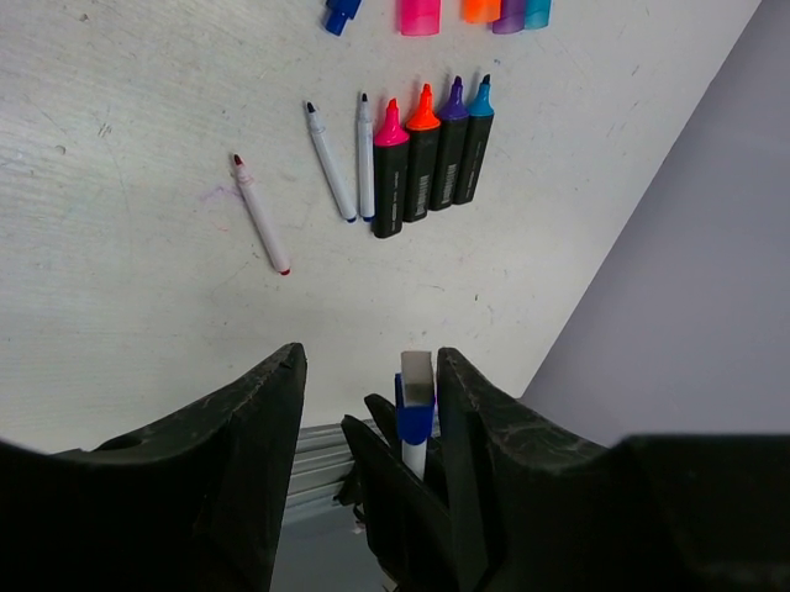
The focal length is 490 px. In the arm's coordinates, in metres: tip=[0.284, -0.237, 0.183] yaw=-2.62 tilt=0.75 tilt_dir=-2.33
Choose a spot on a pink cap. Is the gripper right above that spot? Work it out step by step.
Pink cap: at (424, 25)
Spot straight below the gripper: (368, 355)
Gap right in the image ≈ 0.164 m
Gap up in the image ≈ 0.053 m
Image right, in the arm's axes = (cos(yaw), sin(yaw)) = (cos(-2.62), sin(-2.62)) = (-0.867, -0.498)
Image up, in the arm's axes = (-sin(yaw), cos(yaw)) = (0.498, -0.867)
Move = gap right * image right + gap up * image up = 0.164 * (-0.867, -0.498) + 0.053 * (0.498, -0.867) = (-0.116, -0.128) m
New position = tip + move = (0.284, -0.237) + (-0.116, -0.128) = (0.168, -0.365) m
Length of the move = sqrt((-0.116)^2 + (-0.128)^2) = 0.173 m
Lined up (within 0.02 m)? 0.173 >= 0.02, so no
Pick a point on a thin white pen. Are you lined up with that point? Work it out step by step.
Thin white pen: at (341, 194)
Spot straight below the gripper: (368, 355)
Gap right in the image ≈ 0.104 m (as if seen from straight overhead; perspective puts the point's pixel left of the landing spot)
Gap up in the image ≈ -0.040 m (as if seen from straight overhead; perspective puts the point's pixel above the landing spot)
Image right, in the arm's axes = (cos(yaw), sin(yaw)) = (cos(-2.62), sin(-2.62)) = (-0.867, -0.498)
Image up, in the arm's axes = (-sin(yaw), cos(yaw)) = (0.498, -0.867)
Move = gap right * image right + gap up * image up = 0.104 * (-0.867, -0.498) + (-0.040) * (0.498, -0.867) = (-0.110, -0.017) m
New position = tip + move = (0.284, -0.237) + (-0.110, -0.017) = (0.174, -0.254) m
Length of the move = sqrt((-0.110)^2 + (-0.017)^2) = 0.111 m
Lined up (within 0.02 m)? 0.111 >= 0.02, so no
